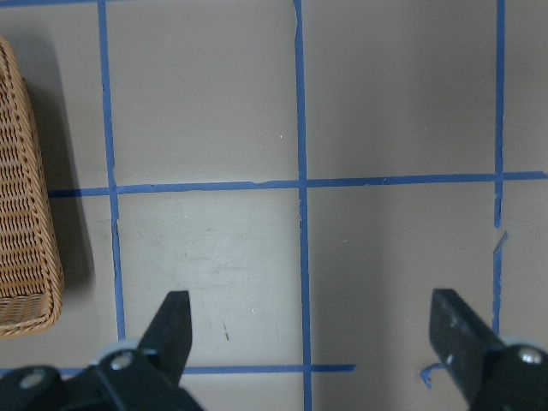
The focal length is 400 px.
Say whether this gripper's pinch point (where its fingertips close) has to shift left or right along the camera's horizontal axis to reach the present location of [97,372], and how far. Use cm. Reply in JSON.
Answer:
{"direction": "left", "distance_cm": 5.5}

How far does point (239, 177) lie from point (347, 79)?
0.175 metres

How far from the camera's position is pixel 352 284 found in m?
0.500

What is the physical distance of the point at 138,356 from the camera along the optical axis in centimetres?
10.3

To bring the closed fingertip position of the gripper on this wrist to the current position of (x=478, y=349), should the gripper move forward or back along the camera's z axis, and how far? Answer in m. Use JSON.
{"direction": "back", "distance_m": 0.050}

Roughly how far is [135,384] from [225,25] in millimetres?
462

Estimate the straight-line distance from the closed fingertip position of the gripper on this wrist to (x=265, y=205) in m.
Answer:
0.338

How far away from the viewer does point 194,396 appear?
519mm

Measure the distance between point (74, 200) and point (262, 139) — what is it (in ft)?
0.809

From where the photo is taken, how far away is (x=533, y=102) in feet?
1.554

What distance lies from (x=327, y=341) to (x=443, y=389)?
0.161 meters

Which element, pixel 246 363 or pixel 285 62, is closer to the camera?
pixel 285 62

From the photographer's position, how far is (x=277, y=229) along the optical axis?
496mm

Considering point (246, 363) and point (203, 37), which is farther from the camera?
point (246, 363)

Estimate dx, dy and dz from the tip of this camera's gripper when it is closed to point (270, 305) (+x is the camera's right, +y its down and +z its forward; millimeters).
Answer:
(-25, 89, 346)

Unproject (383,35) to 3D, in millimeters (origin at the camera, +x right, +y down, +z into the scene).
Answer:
(120, -198, 471)

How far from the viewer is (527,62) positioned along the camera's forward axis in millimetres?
469

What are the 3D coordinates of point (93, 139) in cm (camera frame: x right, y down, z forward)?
(-23.0, -8.0, 49.2)

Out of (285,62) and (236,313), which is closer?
(285,62)

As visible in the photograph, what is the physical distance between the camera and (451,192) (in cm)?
48.6

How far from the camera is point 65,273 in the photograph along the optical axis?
0.509m

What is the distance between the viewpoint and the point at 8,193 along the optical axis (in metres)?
0.483

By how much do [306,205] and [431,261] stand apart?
170 millimetres

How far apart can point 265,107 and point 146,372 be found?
0.419 m

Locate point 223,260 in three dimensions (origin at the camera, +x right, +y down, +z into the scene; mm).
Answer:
(-72, 71, 502)
